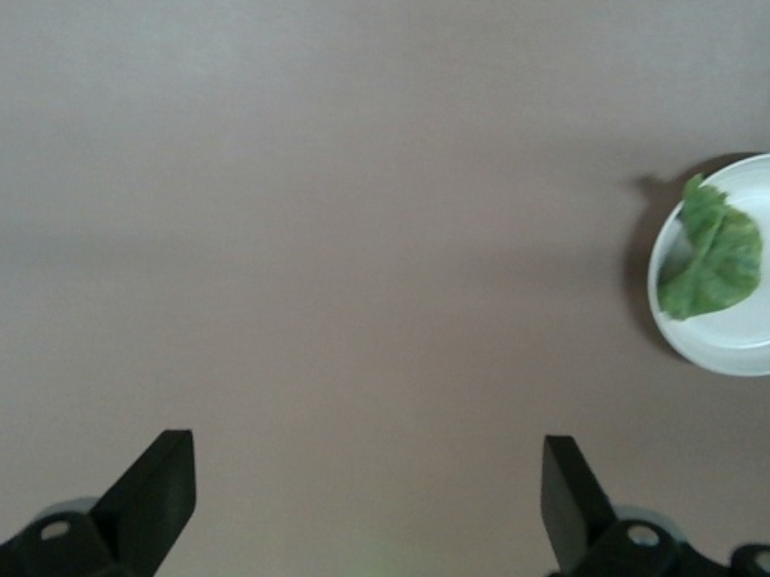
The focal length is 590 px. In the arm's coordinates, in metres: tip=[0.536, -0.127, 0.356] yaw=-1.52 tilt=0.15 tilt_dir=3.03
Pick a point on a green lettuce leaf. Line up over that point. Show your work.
Green lettuce leaf: pixel (718, 275)
Going straight down, the gripper lands at: (403, 216)
Gap right in the picture: about 0.274 m
Gap up in the picture: about -0.056 m
Picture right, in the arm's axes = (cos(yaw), sin(yaw)) = (cos(-1.52), sin(-1.52)) = (0.051, -0.999)
Picture up, in the arm's axes = (-sin(yaw), cos(yaw)) = (0.999, 0.051)
Move = gap right * picture right + gap up * picture up = 0.274 * (0.051, -0.999) + (-0.056) * (0.999, 0.051) = (-0.042, -0.277) m
Goal = tip + move = (0.536, -0.127) + (-0.042, -0.277) = (0.494, -0.404) m
Distance to move = sqrt((-0.042)^2 + (-0.277)^2) = 0.280 m
Lined up before the move (within 0.02 m)? 0.280 >= 0.02, so no
